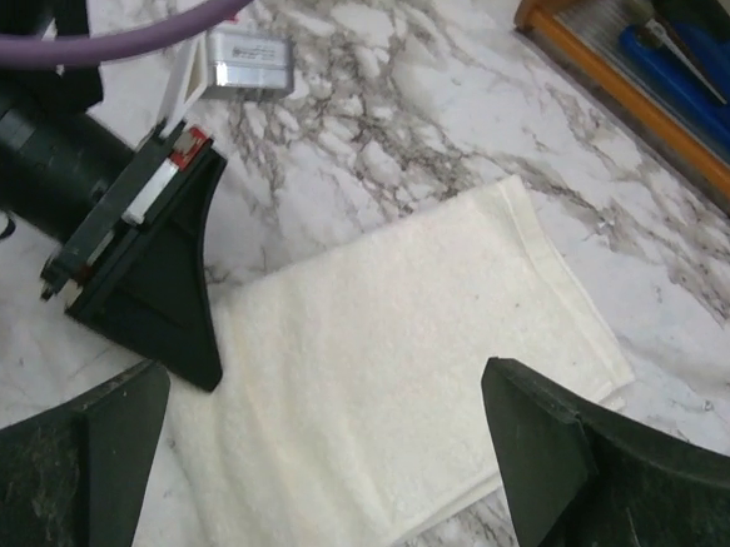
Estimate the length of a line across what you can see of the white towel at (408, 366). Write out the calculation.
True size ≈ 25.8 cm
Opposite edges: (192, 488), (571, 275)
Apparent size = √((571 - 192)² + (488 - 275)²) = 435 px
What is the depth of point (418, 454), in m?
0.287
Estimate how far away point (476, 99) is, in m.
0.425
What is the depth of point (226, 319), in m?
0.306
